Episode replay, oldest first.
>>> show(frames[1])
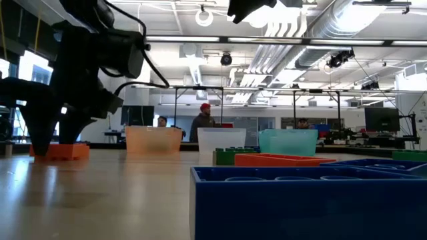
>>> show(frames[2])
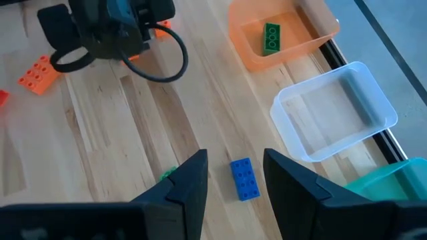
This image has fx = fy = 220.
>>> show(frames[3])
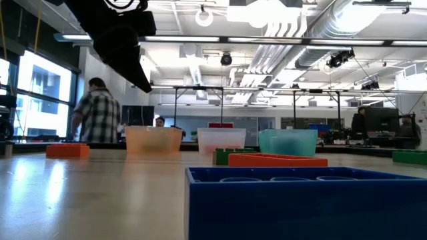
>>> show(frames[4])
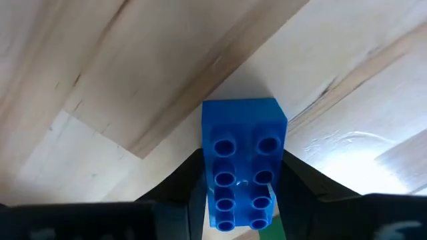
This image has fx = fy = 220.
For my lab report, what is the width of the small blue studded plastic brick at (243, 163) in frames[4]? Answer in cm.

3.0 cm

